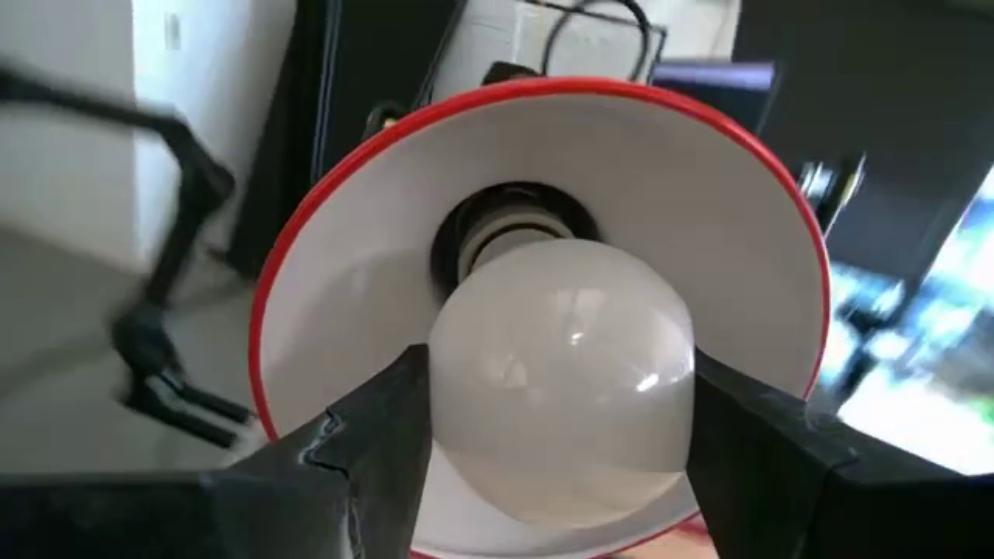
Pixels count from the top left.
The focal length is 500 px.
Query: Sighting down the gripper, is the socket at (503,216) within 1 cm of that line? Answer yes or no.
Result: no
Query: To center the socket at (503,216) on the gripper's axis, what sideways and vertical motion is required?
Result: 0.012 m to the left, 0.025 m up
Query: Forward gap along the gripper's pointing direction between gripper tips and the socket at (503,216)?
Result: 0.034 m
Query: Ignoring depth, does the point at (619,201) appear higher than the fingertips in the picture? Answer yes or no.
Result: yes
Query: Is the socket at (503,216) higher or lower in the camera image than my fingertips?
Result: higher
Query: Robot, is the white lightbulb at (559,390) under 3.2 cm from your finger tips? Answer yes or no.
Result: yes
